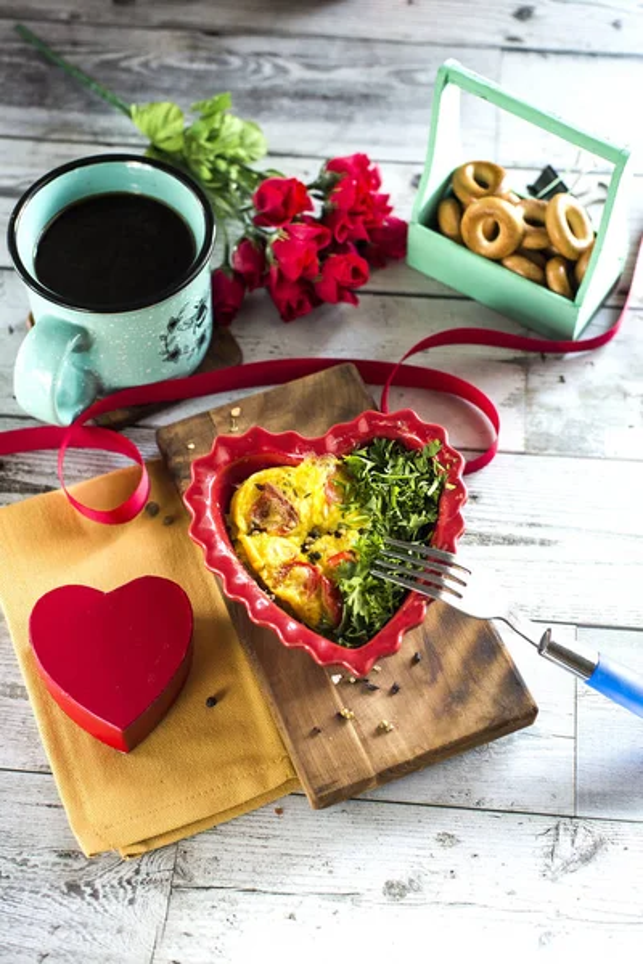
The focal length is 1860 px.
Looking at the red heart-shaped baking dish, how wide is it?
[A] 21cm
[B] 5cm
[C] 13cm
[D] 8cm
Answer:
[C]
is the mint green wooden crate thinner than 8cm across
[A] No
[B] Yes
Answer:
[A]
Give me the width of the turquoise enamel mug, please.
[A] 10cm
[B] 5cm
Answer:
[A]
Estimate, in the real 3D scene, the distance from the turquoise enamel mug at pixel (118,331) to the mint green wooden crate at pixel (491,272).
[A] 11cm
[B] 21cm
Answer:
[B]
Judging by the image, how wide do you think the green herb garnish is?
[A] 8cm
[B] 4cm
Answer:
[B]
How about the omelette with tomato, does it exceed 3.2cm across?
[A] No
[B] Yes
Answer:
[B]
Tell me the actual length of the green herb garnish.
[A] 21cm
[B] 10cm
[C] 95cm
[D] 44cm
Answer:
[B]
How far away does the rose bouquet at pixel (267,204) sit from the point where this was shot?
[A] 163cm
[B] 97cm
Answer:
[B]
